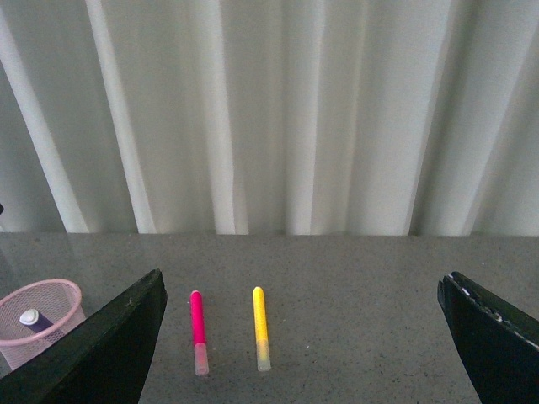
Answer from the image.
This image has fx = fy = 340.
To put the cup @ (x=63, y=297) at the image centre by sliding the object itself, should it move right or left?
Answer:
right
Turned upside down, would this picture show the purple pen @ (x=34, y=319) on the gripper's left?
Answer:
no
If the purple pen @ (x=34, y=319) stays put and the pink pen @ (x=198, y=324) is nudged so they separate, which way is the pink pen @ (x=198, y=324) nudged, right or left, as the camera sees it?
Answer:
right
Suppose the cup @ (x=63, y=297) is pushed on its left side, camera view. Does it slide toward the pink pen @ (x=198, y=324)?
Answer:
yes
